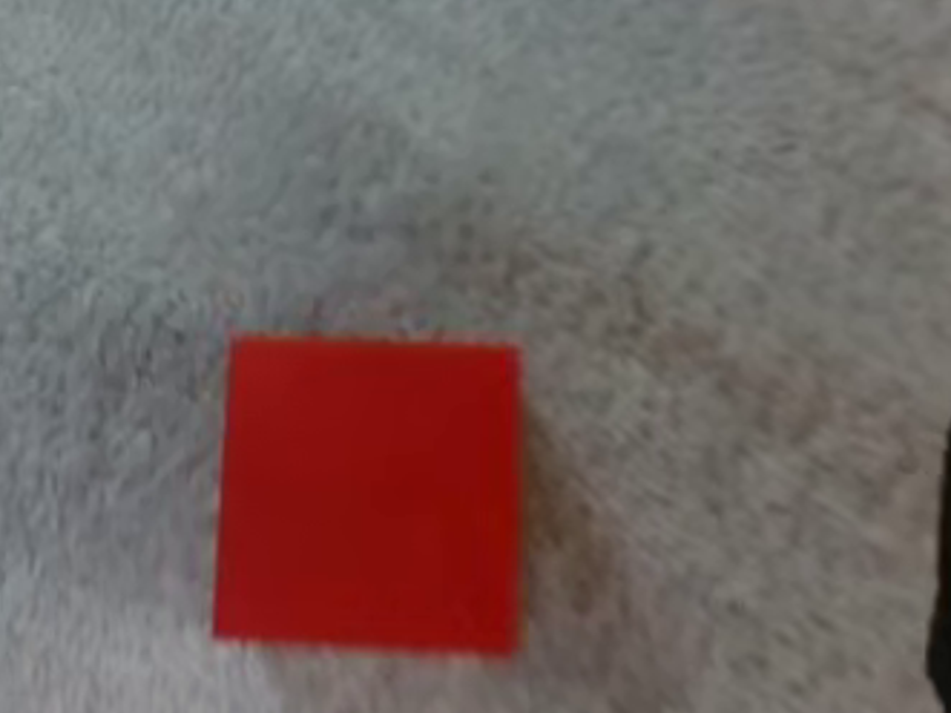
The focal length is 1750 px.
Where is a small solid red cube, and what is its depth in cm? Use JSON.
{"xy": [369, 490], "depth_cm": 21.0}
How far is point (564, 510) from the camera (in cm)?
24.1
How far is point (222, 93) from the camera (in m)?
0.258
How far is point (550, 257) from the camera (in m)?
0.249
